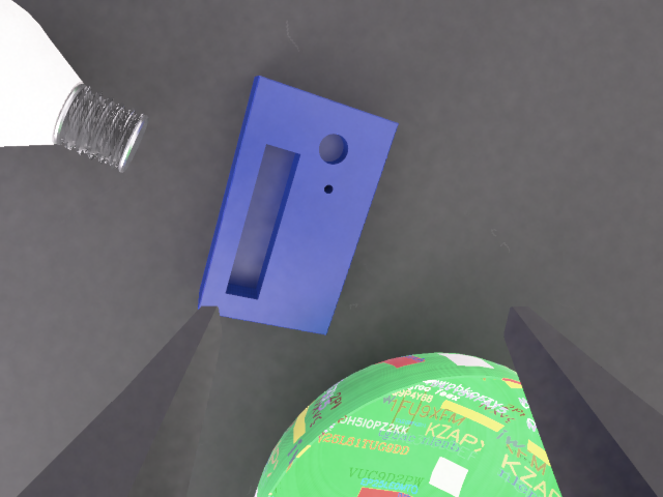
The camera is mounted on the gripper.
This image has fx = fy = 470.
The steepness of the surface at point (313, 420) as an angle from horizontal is 83 degrees.
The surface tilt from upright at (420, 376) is 1 degree.
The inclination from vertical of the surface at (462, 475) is 59 degrees.
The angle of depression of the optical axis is 67 degrees.
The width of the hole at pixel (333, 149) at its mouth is 1.3 cm.
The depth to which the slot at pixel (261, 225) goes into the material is 1.3 cm.
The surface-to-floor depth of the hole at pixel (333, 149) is 0.9 cm.
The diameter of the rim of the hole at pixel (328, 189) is 0.4 cm.
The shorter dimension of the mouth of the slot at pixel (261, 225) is 1.6 cm.
